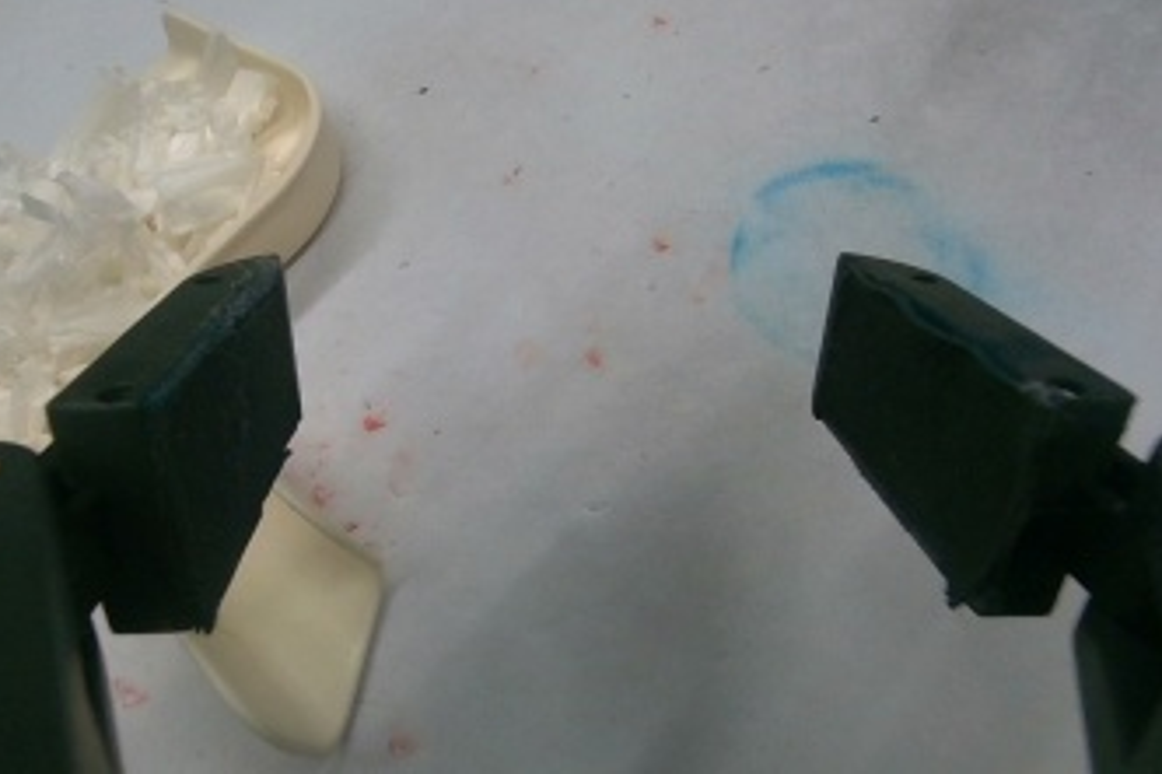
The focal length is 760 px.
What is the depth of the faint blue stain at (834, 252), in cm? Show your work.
Physical size: about 4.3 cm
Edge pixels: (731, 287), (943, 215)
Size in pixels = sqrt((943 - 731)^2 + (287 - 215)^2) = 224 px
Distance = focal length * physical size / size in pixels = 760 * 4.3 / 224 = 14.6 cm
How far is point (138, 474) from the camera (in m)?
0.071
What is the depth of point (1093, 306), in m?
0.132
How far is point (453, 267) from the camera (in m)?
0.169
